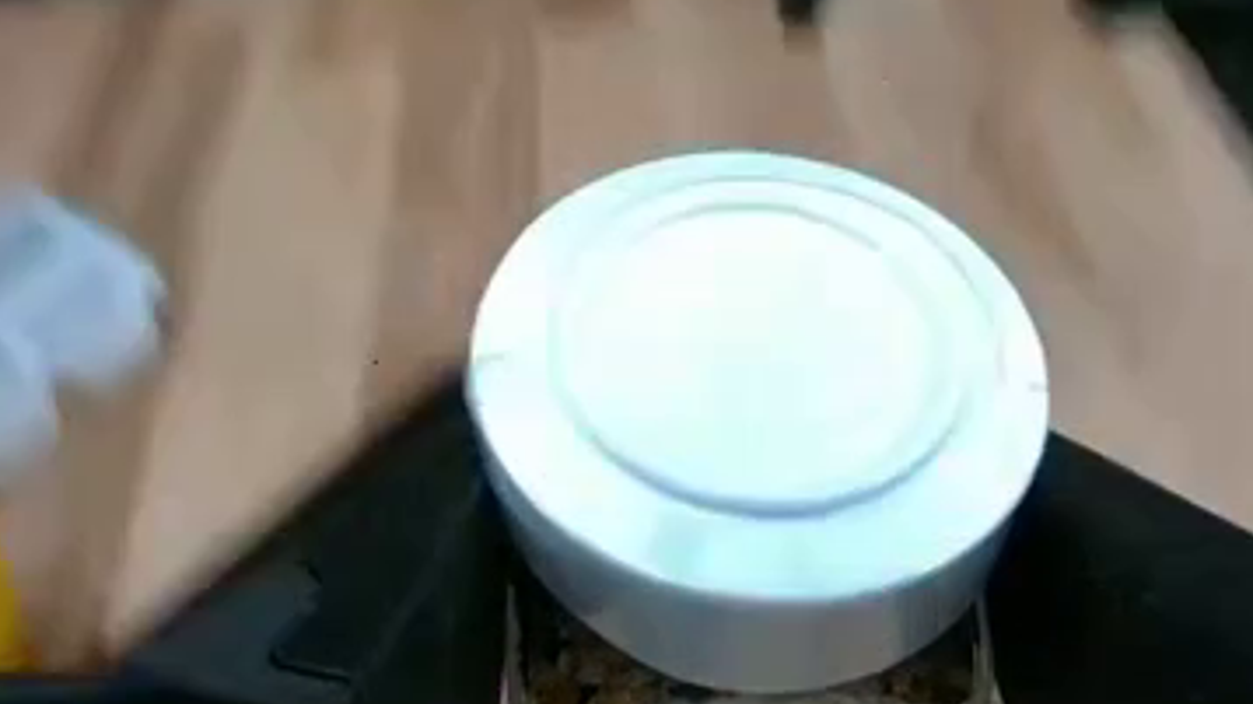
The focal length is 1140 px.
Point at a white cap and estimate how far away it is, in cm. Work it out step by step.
Position in the image: (761, 359)
Opposite edges: (489, 294), (999, 533)
Size in the image = sqrt((999 - 489)^2 + (533 - 294)^2) = 563 px
True size ≈ 4.3 cm
Distance from the camera = focal length * true size / size in the image = 1140 * 4.3 / 563 = 8.7 cm
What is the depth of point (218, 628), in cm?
6.5
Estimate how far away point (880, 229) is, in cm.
9.7
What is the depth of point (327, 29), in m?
0.40
